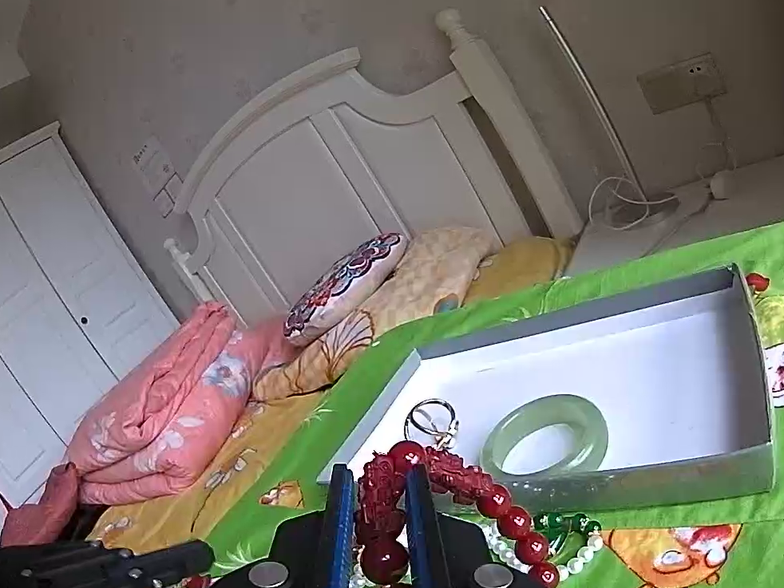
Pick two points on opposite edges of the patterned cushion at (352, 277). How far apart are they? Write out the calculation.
True span ~ 36.8 cm
Edge pixels: (289, 341), (398, 233)
Apparent span = sqrt((398 - 289)**2 + (341 - 233)**2) = 153 px
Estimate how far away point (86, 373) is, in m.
1.97
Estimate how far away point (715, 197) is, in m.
0.70
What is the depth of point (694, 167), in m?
0.81
